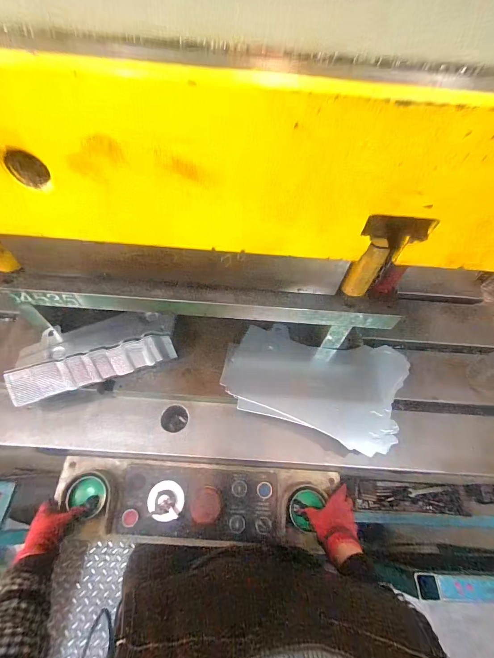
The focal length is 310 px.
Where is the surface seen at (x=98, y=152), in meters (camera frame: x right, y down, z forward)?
(-0.074, -0.088, 0.155)

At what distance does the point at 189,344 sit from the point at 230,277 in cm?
21.7

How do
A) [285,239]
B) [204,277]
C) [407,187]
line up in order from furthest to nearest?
[204,277] → [285,239] → [407,187]

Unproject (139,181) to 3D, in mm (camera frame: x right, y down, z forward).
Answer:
(-58, -80, 168)

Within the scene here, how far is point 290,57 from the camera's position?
14.7cm

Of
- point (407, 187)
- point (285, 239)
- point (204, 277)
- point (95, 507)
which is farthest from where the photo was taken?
point (95, 507)

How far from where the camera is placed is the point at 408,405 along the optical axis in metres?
0.68

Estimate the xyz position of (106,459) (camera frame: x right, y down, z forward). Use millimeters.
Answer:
(-283, 263, 624)

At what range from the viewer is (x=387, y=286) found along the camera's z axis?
20.99 inches

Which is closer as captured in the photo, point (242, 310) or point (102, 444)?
point (242, 310)

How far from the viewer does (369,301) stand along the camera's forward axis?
54.2cm

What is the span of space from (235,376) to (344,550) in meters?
0.33

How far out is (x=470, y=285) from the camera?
75.9 cm

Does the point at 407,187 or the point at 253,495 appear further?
the point at 253,495

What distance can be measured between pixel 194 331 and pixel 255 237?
0.49m

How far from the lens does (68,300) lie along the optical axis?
53.7 centimetres

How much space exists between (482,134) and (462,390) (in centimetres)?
72.4

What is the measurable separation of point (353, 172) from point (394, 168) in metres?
0.02

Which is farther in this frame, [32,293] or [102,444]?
[102,444]

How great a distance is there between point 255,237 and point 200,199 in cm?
4.2

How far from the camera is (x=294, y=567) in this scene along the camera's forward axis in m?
0.48

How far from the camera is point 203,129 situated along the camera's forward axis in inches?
5.63

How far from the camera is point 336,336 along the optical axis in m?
0.60
